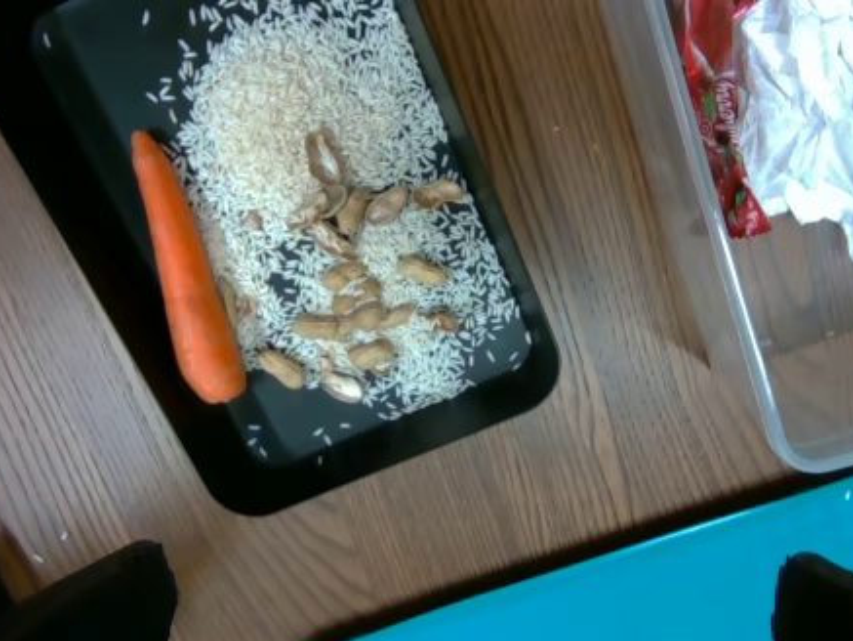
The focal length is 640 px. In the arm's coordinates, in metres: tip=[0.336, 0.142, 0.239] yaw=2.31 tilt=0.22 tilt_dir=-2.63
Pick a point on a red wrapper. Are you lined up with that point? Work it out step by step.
Red wrapper: at (711, 98)
Where the gripper would land: (453, 308)
Gap right in the image: about 0.110 m
Gap up in the image: about 0.099 m
Image right, in the arm's axes = (cos(yaw), sin(yaw)) = (cos(2.31), sin(2.31)) = (-0.674, 0.739)
Image up, in the arm's axes = (-sin(yaw), cos(yaw)) = (-0.739, -0.674)
Move = gap right * image right + gap up * image up = 0.110 * (-0.674, 0.739) + 0.099 * (-0.739, -0.674) = (-0.147, 0.015) m
Target = tip + move = (0.336, 0.142) + (-0.147, 0.015) = (0.189, 0.157) m
Length of the move = sqrt((-0.147)^2 + 0.015^2) = 0.148 m
Lined up (within 0.02 m)? 0.148 >= 0.02, so no
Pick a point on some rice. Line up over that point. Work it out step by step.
Rice: at (311, 67)
Where the gripper would land: (453, 308)
Gap right in the image: about -0.066 m
Gap up in the image: about 0.116 m
Image right, in the arm's axes = (cos(yaw), sin(yaw)) = (cos(2.31), sin(2.31)) = (-0.674, 0.739)
Image up, in the arm's axes = (-sin(yaw), cos(yaw)) = (-0.739, -0.674)
Move = gap right * image right + gap up * image up = -0.066 * (-0.674, 0.739) + 0.116 * (-0.739, -0.674) = (-0.041, -0.127) m
Target = tip + move = (0.336, 0.142) + (-0.041, -0.127) = (0.295, 0.015) m
Length of the move = sqrt((-0.041)^2 + (-0.127)^2) = 0.133 m
Lined up before moving (within 0.02 m)? 0.133 >= 0.02, so no
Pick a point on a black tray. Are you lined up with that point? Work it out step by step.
Black tray: at (268, 466)
Where the gripper would land: (453, 308)
Gap right in the image: about -0.103 m
Gap up in the image: about -0.089 m
Image right, in the arm's axes = (cos(yaw), sin(yaw)) = (cos(2.31), sin(2.31)) = (-0.674, 0.739)
Image up, in the arm's axes = (-sin(yaw), cos(yaw)) = (-0.739, -0.674)
Move = gap right * image right + gap up * image up = -0.103 * (-0.674, 0.739) + (-0.089) * (-0.739, -0.674) = (0.135, -0.016) m
Target = tip + move = (0.336, 0.142) + (0.135, -0.016) = (0.471, 0.126) m
Length of the move = sqrt(0.135^2 + (-0.016)^2) = 0.136 m
Lined up (within 0.02 m)? 0.136 >= 0.02, so no
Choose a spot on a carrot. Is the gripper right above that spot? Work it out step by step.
Carrot: at (203, 339)
Where the gripper would land: (453, 308)
Gap right in the image: about -0.121 m
Gap up in the image: about -0.011 m
Image right, in the arm's axes = (cos(yaw), sin(yaw)) = (cos(2.31), sin(2.31)) = (-0.674, 0.739)
Image up, in the arm's axes = (-sin(yaw), cos(yaw)) = (-0.739, -0.674)
Move = gap right * image right + gap up * image up = -0.121 * (-0.674, 0.739) + (-0.011) * (-0.739, -0.674) = (0.090, -0.082) m
Target = tip + move = (0.336, 0.142) + (0.090, -0.082) = (0.426, 0.060) m
Length of the move = sqrt(0.090^2 + (-0.082)^2) = 0.122 m
Lined up (within 0.02 m)? 0.122 >= 0.02, so no
